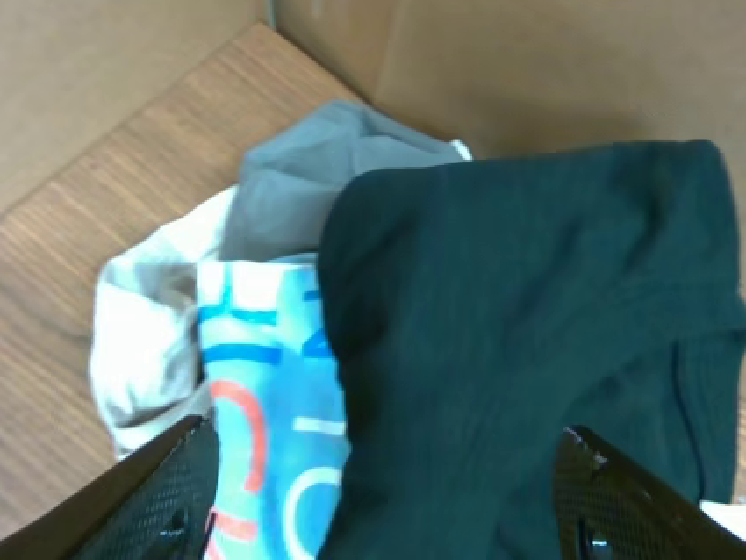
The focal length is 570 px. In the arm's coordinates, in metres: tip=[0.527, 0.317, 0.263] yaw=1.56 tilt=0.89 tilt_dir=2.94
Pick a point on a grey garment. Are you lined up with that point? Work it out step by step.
Grey garment: pixel (346, 141)
Where the gripper would land if lowered vertically: (300, 473)
Offset right in the image ≈ 0.019 m
Offset up in the image ≈ 0.190 m
Image right, in the arm's axes = (cos(yaw), sin(yaw)) = (cos(1.56), sin(1.56)) = (0.011, 1.000)
Image up, in the arm's axes = (-sin(yaw), cos(yaw)) = (-1.000, 0.011)
Move = offset right × image right + offset up × image up = 0.019 × (0.011, 1.000) + 0.190 × (-1.000, 0.011) = (-0.190, 0.021) m
Goal = tip + move = (0.527, 0.317) + (-0.190, 0.021) = (0.337, 0.338) m
Distance to move = √((-0.190)² + 0.021²) = 0.191 m
Lined up (within 0.02 m)? 0.191 ≥ 0.02, so no
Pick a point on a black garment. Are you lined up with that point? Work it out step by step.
Black garment: pixel (537, 313)
Where the gripper would land if lowered vertically: (300, 473)
Offset right in the image ≈ 0.079 m
Offset up in the image ≈ 0.056 m
Image right, in the arm's axes = (cos(yaw), sin(yaw)) = (cos(1.56), sin(1.56)) = (0.011, 1.000)
Image up, in the arm's axes = (-sin(yaw), cos(yaw)) = (-1.000, 0.011)
Move = offset right × image right + offset up × image up = 0.079 × (0.011, 1.000) + 0.056 × (-1.000, 0.011) = (-0.055, 0.080) m
Goal = tip + move = (0.527, 0.317) + (-0.055, 0.080) = (0.472, 0.397) m
Distance to move = √((-0.055)² + 0.080²) = 0.097 m
Lined up (within 0.02 m)? 0.097 ≥ 0.02, so no
